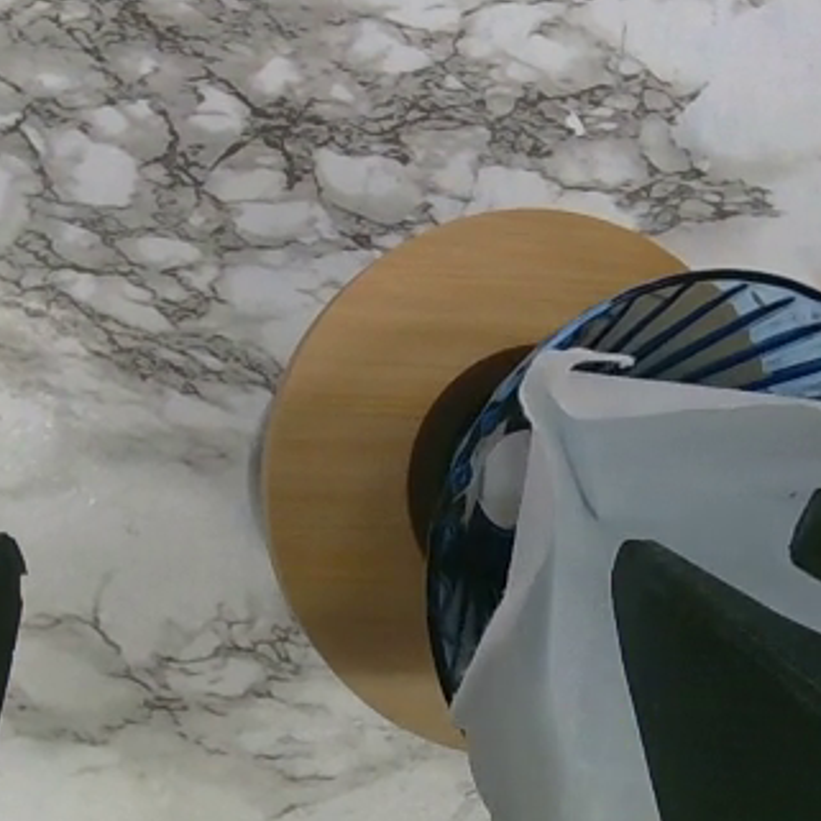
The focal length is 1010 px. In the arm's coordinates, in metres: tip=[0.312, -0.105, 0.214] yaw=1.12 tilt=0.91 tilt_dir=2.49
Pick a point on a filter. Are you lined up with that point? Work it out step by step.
Filter: at (719, 331)
Where the gripper would land if lowered vertically: (256, 530)
Gap right in the picture ≈ 0.068 m
Gap up in the picture ≈ 0.035 m
Picture right, in the arm's axes = (cos(yaw), sin(yaw)) = (cos(1.12), sin(1.12)) = (0.436, 0.900)
Picture up, in the arm's axes = (-sin(yaw), cos(yaw)) = (-0.900, 0.436)
Move = gap right × picture right + gap up × picture up = 0.068 × (0.436, 0.900) + 0.035 × (-0.900, 0.436) = (-0.002, 0.076) m
Goal = tip + move = (0.312, -0.105) + (-0.002, 0.076) = (0.310, -0.029) m
Distance to move = √((-0.002)² + 0.076²) = 0.076 m
Lined up (within 0.02 m)? 0.076 ≥ 0.02, so no
